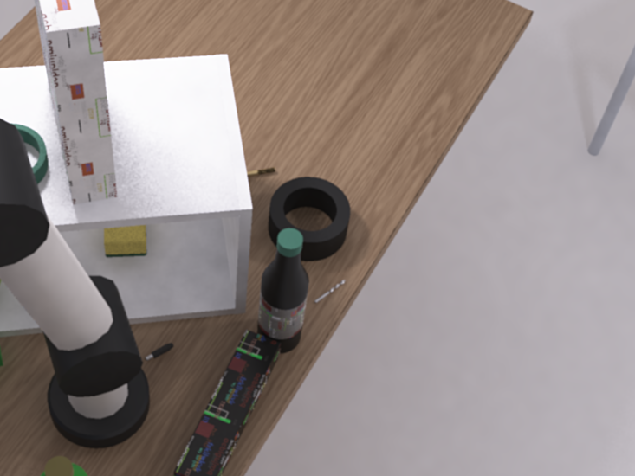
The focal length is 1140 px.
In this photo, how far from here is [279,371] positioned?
4.952ft

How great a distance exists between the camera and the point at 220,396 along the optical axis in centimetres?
144.0

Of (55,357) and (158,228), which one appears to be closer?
(55,357)

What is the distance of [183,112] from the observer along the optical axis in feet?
4.689

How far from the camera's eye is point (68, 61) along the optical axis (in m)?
1.140

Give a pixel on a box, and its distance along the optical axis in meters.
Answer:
(227, 414), 1.427 meters

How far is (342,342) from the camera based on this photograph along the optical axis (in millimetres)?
2261

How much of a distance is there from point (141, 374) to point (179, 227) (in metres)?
0.248

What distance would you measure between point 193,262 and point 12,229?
1.881ft

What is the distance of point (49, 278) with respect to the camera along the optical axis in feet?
3.699

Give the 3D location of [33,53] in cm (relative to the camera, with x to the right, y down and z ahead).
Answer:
(-44.6, -29.1, 178.8)

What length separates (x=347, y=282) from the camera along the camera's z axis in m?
1.598

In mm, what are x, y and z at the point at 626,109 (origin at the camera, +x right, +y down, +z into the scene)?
(730, -303, 2683)

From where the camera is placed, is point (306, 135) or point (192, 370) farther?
point (306, 135)

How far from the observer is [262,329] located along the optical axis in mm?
1492

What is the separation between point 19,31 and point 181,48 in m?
0.258

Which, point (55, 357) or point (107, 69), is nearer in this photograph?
point (55, 357)

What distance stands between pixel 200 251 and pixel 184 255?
0.024m
